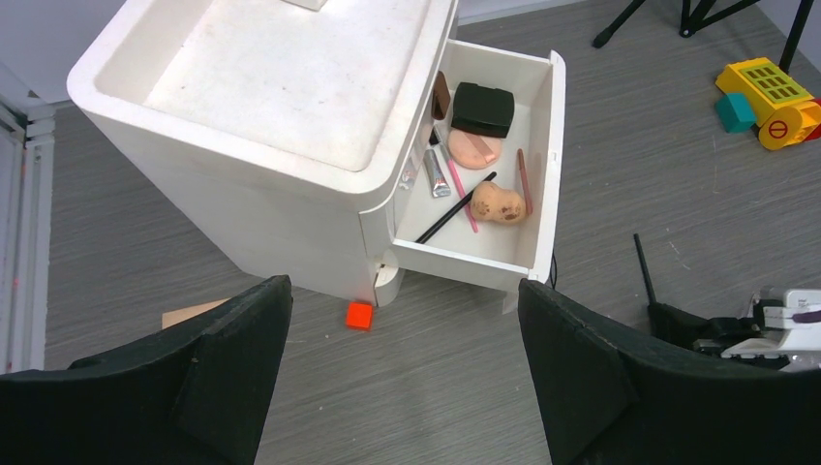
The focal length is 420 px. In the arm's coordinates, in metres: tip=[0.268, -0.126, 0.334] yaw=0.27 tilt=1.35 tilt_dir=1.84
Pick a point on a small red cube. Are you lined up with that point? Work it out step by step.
Small red cube: pixel (359, 314)
Spot straight below the gripper: (398, 393)
Error right in the picture ≈ -0.042 m
Error up in the picture ≈ 0.076 m
Picture right, in the arm's axes = (cos(yaw), sin(yaw)) = (cos(0.27), sin(0.27)) = (0.964, 0.267)
Picture up, in the arm's axes = (-sin(yaw), cos(yaw)) = (-0.267, 0.964)
Move = error right · picture right + error up · picture up = -0.042 · (0.964, 0.267) + 0.076 · (-0.267, 0.964) = (-0.061, 0.062) m
New position = tip + move = (0.268, -0.126) + (-0.061, 0.062) = (0.207, -0.064) m
Distance to move = √((-0.061)² + 0.062²) = 0.087 m
Lined up (within 0.02 m)? 0.087 ≥ 0.02, so no
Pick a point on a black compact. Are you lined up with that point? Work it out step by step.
Black compact: pixel (484, 108)
Spot straight below the gripper: (398, 393)
Error right in the picture ≈ 0.087 m
Error up in the picture ≈ 0.274 m
Picture right, in the arm's axes = (cos(yaw), sin(yaw)) = (cos(0.27), sin(0.27)) = (0.964, 0.267)
Picture up, in the arm's axes = (-sin(yaw), cos(yaw)) = (-0.267, 0.964)
Move = error right · picture right + error up · picture up = 0.087 · (0.964, 0.267) + 0.274 · (-0.267, 0.964) = (0.011, 0.287) m
New position = tip + move = (0.268, -0.126) + (0.011, 0.287) = (0.279, 0.161) m
Distance to move = √(0.011² + 0.287²) = 0.287 m
Lined up (within 0.02 m)? 0.287 ≥ 0.02, so no
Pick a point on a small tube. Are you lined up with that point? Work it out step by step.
Small tube: pixel (436, 174)
Spot straight below the gripper: (398, 393)
Error right in the picture ≈ 0.035 m
Error up in the picture ≈ 0.202 m
Picture right, in the arm's axes = (cos(yaw), sin(yaw)) = (cos(0.27), sin(0.27)) = (0.964, 0.267)
Picture up, in the arm's axes = (-sin(yaw), cos(yaw)) = (-0.267, 0.964)
Move = error right · picture right + error up · picture up = 0.035 · (0.964, 0.267) + 0.202 · (-0.267, 0.964) = (-0.020, 0.204) m
New position = tip + move = (0.268, -0.126) + (-0.020, 0.204) = (0.248, 0.078) m
Distance to move = √((-0.020)² + 0.204²) = 0.205 m
Lined up (within 0.02 m)? 0.205 ≥ 0.02, so no
